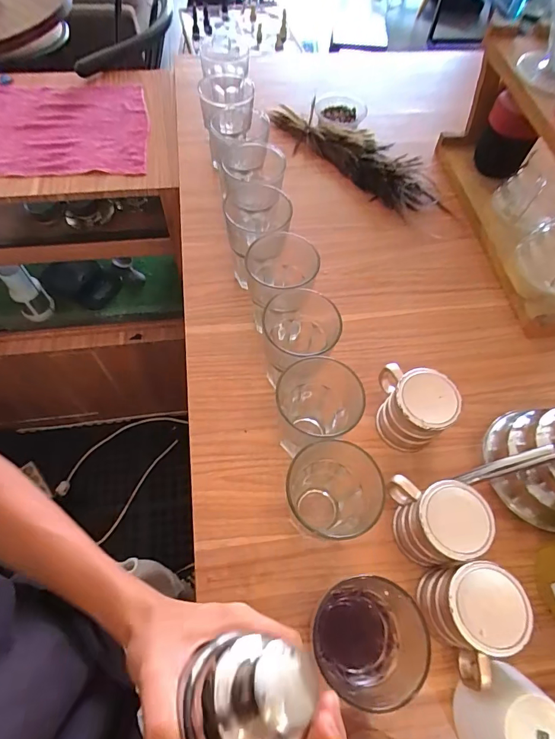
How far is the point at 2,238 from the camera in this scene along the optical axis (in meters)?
0.90

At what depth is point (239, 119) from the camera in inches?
27.24

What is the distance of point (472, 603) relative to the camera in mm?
371

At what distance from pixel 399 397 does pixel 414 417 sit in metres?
0.03

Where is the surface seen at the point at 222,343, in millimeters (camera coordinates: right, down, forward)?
(-78, -37, 588)

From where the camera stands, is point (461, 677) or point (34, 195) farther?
point (34, 195)

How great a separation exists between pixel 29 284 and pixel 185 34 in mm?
1849

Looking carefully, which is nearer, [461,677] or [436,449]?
[461,677]

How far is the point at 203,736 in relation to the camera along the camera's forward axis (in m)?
0.24

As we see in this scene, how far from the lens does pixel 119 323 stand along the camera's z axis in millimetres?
1159

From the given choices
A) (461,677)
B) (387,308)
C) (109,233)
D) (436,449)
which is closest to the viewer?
(461,677)

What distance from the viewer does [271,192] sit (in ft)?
1.92

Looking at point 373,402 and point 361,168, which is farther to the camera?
point 361,168

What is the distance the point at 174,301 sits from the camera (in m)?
1.17

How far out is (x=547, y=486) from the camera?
18.10 inches

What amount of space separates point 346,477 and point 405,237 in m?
0.44

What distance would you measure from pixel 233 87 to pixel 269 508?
0.72 meters

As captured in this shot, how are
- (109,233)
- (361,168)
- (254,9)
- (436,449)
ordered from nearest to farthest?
(436,449), (361,168), (109,233), (254,9)

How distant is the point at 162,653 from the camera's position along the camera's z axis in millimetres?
288

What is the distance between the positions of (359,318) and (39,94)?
2.935 feet

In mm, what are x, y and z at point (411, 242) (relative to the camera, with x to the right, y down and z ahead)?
(225, -213, 696)

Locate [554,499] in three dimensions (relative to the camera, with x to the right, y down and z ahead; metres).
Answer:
(0.304, 0.143, 0.455)

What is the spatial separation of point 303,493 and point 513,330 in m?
0.40
